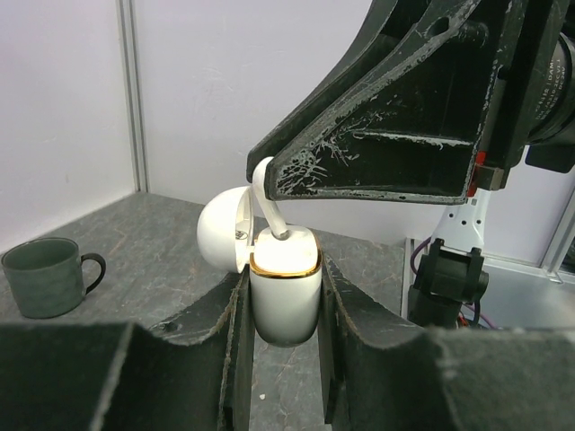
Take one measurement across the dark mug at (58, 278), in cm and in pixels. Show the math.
True size ≈ 11.4 cm
Edge pixels: (44, 238), (70, 309)
Size in the image = √((70 - 44)² + (309 - 238)²) = 76 px
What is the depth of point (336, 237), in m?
0.81
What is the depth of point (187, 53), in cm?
81.9
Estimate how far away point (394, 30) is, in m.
0.14
